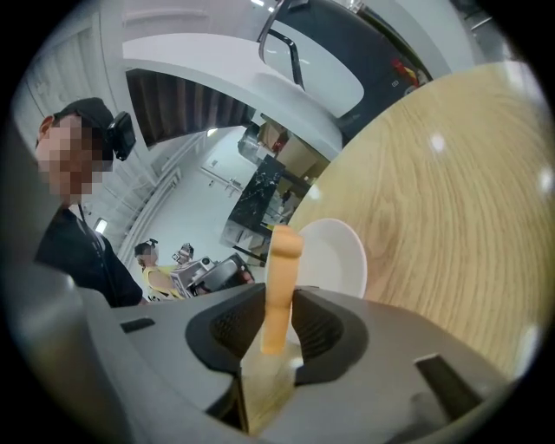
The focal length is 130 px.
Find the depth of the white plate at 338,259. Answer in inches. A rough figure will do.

5in.

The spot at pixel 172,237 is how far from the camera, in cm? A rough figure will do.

260cm.

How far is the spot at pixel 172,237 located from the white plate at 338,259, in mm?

3542mm.

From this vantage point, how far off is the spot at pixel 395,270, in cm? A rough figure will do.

8cm.

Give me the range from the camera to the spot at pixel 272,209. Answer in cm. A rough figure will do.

131cm.

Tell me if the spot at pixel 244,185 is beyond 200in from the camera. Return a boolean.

False

